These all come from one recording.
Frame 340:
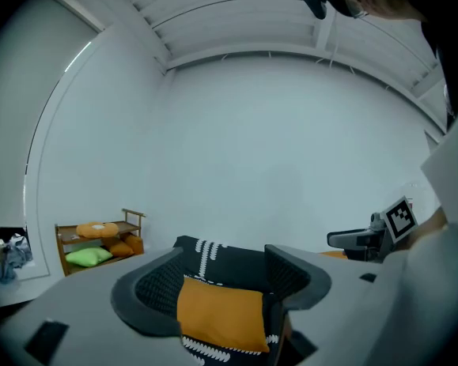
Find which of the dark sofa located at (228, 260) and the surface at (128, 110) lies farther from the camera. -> The surface at (128, 110)
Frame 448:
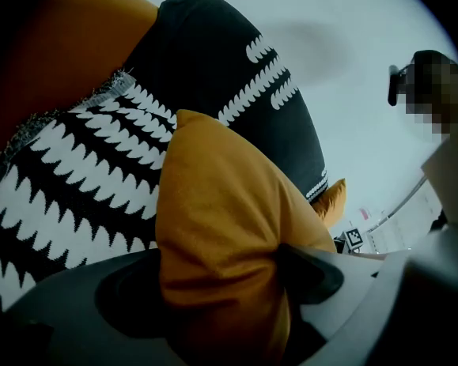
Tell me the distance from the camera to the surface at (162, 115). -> 21.5 cm
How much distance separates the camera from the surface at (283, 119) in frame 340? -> 90.4 cm
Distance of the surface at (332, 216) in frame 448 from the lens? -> 53.6 cm
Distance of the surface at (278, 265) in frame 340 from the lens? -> 6.7 cm
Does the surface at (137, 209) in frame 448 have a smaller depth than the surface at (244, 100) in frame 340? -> Yes
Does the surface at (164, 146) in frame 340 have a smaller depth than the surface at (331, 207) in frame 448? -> No
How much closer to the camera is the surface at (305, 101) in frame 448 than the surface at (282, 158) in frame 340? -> 52.8 cm
